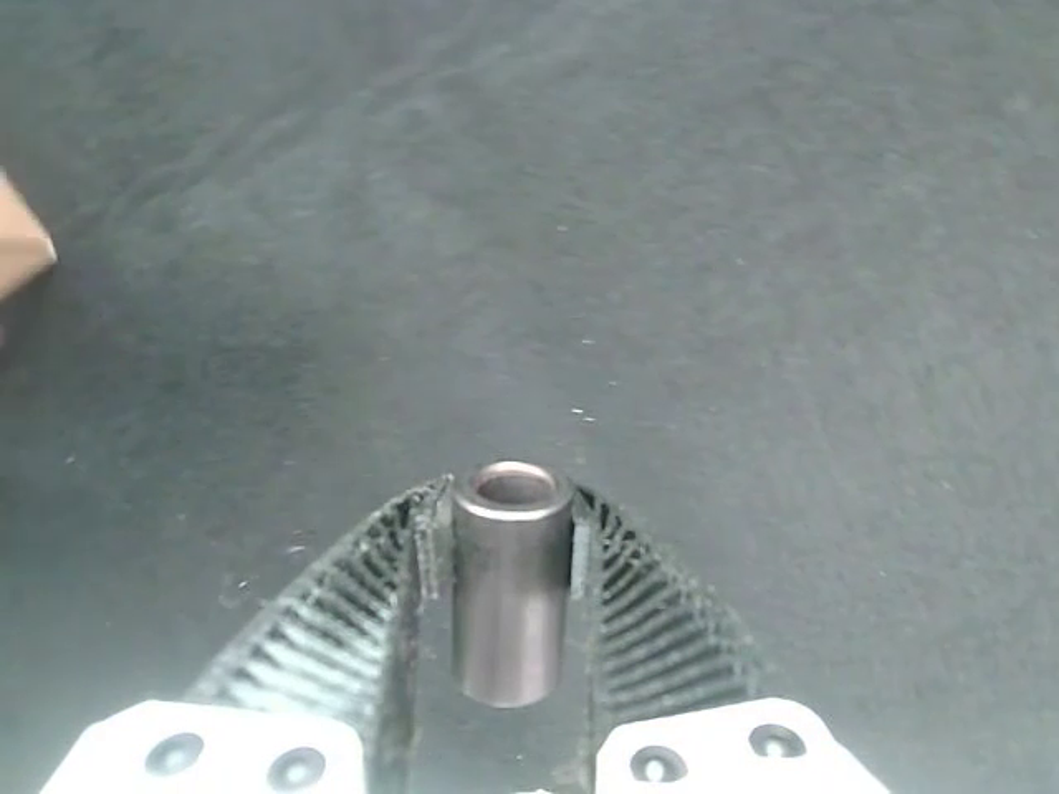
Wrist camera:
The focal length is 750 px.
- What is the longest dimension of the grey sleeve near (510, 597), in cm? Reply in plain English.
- At its longest, the grey sleeve near (510, 597) measures roughly 4.2 centimeters.
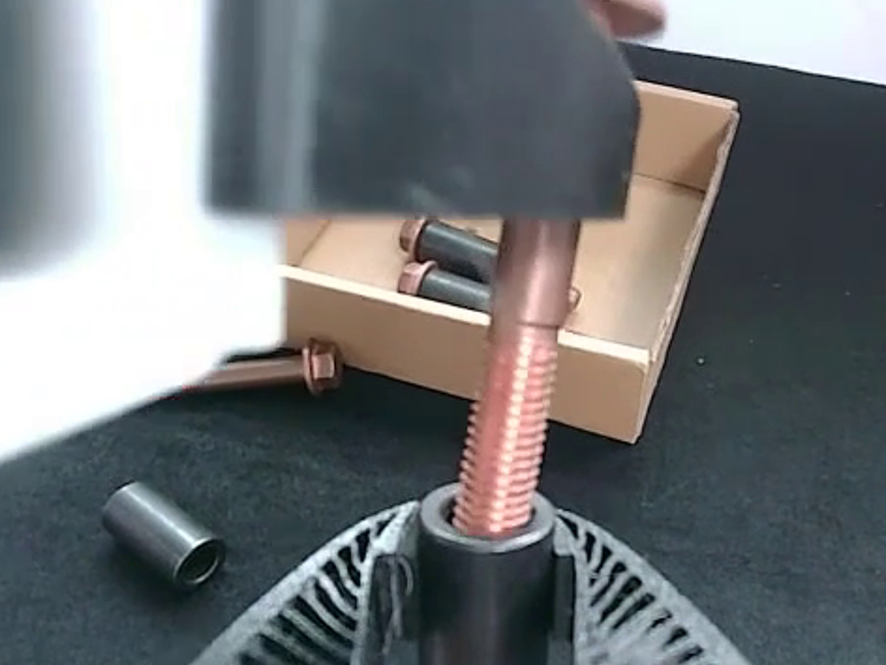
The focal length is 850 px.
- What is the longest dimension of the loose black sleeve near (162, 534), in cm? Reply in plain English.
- At its longest, the loose black sleeve near (162, 534) measures roughly 3.8 centimeters.
